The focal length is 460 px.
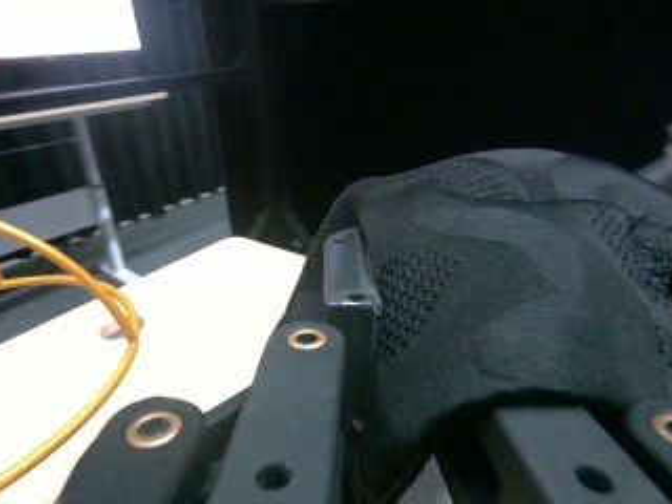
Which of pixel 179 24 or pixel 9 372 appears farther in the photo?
pixel 179 24

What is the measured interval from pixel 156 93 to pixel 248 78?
0.326 metres

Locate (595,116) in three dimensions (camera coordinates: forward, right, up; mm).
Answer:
(1076, 609, 319)

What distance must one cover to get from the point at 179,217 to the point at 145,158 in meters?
0.357

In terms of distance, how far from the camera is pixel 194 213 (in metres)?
2.542

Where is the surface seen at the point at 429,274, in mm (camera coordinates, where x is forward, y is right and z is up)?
(81, 16, -4)

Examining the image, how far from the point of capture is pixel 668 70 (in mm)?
962

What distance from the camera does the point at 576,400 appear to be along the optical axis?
0.207 feet

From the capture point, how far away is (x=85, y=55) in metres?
1.580

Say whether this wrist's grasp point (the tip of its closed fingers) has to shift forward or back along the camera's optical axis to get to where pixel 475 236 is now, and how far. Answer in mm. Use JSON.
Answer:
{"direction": "back", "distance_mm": 31}

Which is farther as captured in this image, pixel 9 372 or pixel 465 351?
pixel 9 372

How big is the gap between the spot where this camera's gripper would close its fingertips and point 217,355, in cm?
39.0

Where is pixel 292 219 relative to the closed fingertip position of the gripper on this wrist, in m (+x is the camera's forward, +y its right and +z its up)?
(1.562, -0.166, 0.127)

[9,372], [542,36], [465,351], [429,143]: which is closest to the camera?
[465,351]

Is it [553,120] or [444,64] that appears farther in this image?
[444,64]

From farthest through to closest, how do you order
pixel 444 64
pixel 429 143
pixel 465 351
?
pixel 429 143, pixel 444 64, pixel 465 351

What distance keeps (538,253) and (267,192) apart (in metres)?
1.602

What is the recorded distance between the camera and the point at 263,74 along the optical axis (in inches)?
57.78

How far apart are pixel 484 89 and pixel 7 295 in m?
1.895

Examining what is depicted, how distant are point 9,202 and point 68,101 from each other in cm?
98.9

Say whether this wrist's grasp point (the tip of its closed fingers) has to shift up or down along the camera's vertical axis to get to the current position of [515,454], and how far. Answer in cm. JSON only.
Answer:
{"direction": "down", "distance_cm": 1.7}

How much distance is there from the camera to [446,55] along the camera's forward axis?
4.037 ft

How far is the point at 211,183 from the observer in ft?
8.884

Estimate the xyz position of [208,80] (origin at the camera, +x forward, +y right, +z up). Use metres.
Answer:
(1.360, -0.382, 0.515)

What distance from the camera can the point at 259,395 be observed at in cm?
6.1

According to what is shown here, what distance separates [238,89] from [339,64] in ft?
1.138

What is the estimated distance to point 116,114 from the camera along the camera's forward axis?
2.156 m
